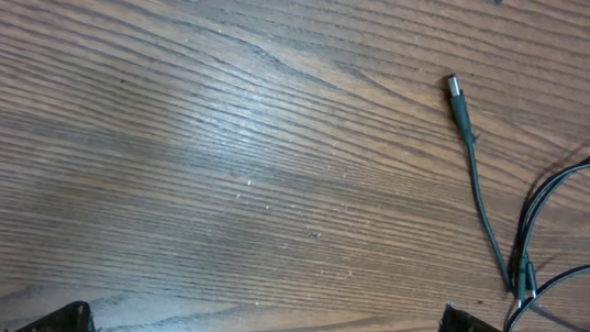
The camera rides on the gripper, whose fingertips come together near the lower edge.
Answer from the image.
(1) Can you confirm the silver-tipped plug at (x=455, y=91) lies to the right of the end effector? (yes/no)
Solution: Yes
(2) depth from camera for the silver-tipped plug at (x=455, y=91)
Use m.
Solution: 0.243 meters
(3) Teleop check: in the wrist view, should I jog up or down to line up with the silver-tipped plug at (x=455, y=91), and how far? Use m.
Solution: 0.031 meters up
